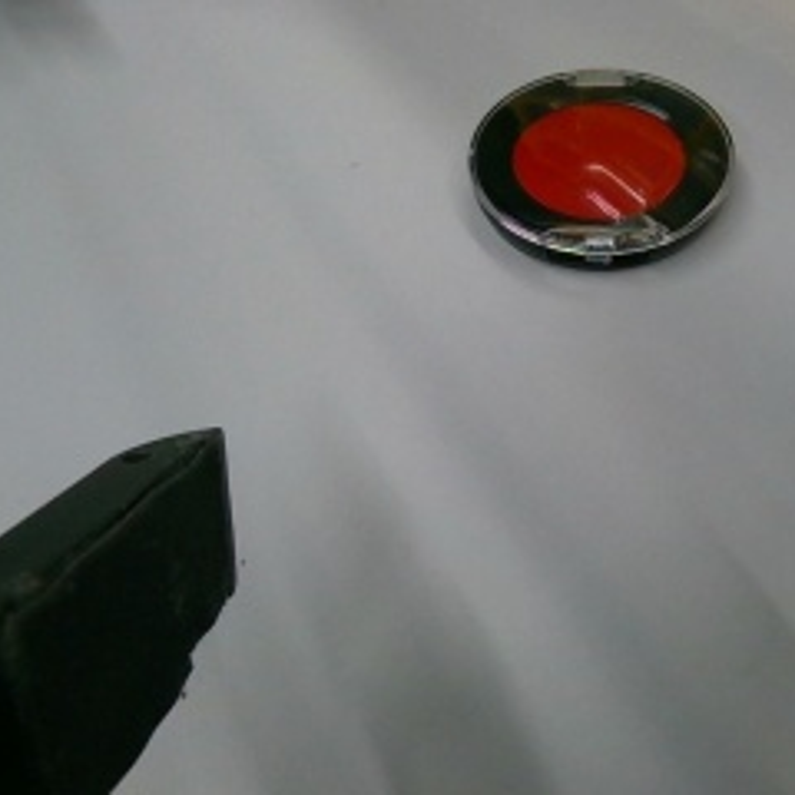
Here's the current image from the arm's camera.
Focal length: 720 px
**Question:** Jaw opening for the round compact, in mm?
**Answer:** Roughly 60 mm.

